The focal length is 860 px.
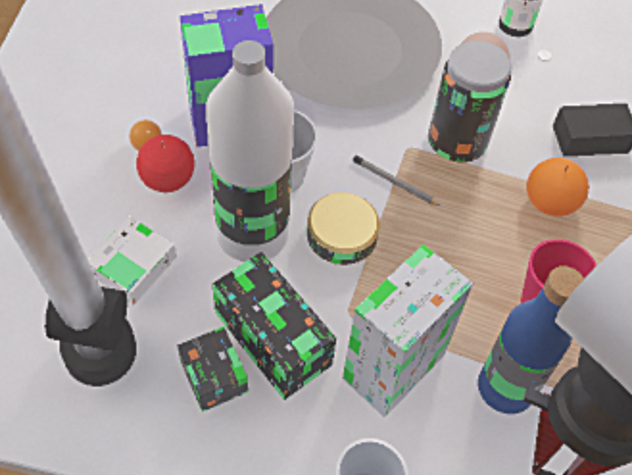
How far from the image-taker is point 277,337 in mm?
898

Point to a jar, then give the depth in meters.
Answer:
[469, 100], 1.011 meters

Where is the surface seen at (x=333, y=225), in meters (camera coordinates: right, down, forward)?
(0.019, -0.014, 1.015)

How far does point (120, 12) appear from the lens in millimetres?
1234

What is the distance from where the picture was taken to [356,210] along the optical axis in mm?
1028

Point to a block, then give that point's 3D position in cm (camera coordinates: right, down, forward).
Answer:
(596, 129), at (34.8, -13.6, 110.6)

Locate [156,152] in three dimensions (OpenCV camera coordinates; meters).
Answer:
(-0.192, -0.101, 1.020)

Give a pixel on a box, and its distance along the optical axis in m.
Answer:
(404, 329), 0.806 m

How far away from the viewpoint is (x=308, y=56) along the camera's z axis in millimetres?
1198

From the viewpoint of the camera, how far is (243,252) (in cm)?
100.6

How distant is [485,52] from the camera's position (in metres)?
1.016

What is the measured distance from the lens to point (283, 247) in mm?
1034

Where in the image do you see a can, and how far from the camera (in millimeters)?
(342, 227), 1014 millimeters

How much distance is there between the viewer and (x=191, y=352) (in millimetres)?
915
